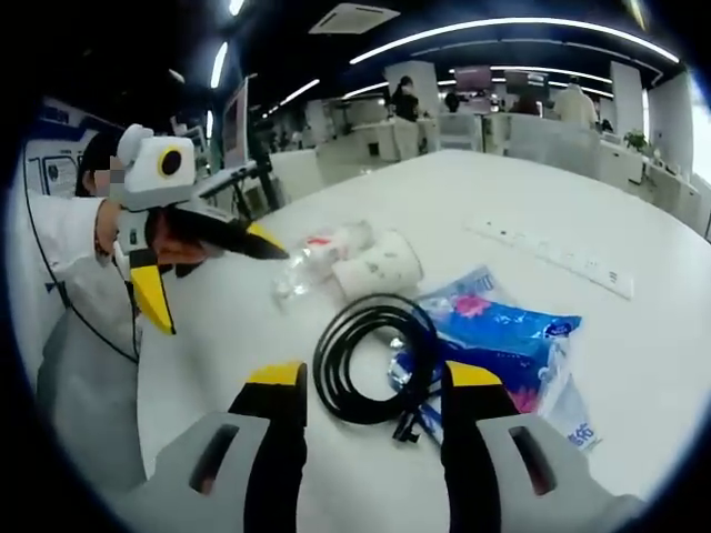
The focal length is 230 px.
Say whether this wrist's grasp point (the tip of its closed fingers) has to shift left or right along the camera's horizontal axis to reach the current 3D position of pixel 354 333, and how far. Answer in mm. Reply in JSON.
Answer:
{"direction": "left", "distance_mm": 23}

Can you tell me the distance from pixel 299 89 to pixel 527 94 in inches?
179.18

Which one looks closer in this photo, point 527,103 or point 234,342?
point 234,342

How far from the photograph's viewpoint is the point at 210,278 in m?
0.38

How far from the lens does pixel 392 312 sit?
205 millimetres

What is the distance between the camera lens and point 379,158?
14.749ft

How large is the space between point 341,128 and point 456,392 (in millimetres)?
5614

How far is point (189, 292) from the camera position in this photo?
352 mm

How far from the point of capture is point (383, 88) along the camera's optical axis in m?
4.26

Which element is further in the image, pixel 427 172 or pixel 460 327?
pixel 427 172

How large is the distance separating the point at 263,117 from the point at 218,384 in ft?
18.27

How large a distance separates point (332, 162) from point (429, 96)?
8.527ft

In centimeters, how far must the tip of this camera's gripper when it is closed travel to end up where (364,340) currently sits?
9.8

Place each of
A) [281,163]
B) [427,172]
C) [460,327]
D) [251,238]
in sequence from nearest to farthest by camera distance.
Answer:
[460,327], [251,238], [427,172], [281,163]

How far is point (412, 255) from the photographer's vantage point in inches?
9.31

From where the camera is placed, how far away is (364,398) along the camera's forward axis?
15.8cm

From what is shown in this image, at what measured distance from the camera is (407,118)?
10.052 ft

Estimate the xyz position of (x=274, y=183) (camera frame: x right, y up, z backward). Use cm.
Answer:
(-77.8, 63.9, -179.0)

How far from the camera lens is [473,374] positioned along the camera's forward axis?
81 mm

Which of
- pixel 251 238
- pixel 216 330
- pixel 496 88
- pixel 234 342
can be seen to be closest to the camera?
pixel 251 238

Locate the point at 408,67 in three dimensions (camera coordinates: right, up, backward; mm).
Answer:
(873, 4183, -3771)

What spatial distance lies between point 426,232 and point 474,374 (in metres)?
0.31

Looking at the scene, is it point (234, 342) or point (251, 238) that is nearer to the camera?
point (251, 238)

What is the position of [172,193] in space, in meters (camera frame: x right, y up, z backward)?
(-0.183, 0.062, -0.157)

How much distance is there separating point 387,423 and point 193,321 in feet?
1.03

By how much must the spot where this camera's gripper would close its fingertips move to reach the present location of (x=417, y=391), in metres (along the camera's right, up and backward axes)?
(0.023, -0.037, -0.016)

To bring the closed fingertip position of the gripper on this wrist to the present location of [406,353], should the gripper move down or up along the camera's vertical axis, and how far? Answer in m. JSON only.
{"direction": "down", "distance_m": 0.023}
